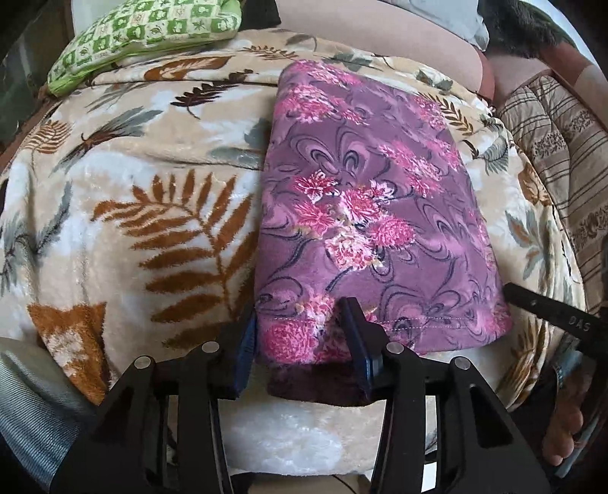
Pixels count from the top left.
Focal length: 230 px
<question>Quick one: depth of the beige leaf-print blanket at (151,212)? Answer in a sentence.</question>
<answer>Seen from the camera, the beige leaf-print blanket at (151,212) lies at a depth of 15.3 centimetres.</answer>
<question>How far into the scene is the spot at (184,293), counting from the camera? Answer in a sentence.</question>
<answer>The spot at (184,293) is at a depth of 13.2 centimetres.</answer>
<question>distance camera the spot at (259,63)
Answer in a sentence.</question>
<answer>Looking through the camera, the spot at (259,63) is about 31.9 centimetres away.</answer>
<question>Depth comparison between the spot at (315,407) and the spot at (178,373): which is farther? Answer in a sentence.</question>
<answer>Given the spot at (315,407) and the spot at (178,373), the farther one from the lens is the spot at (315,407).</answer>
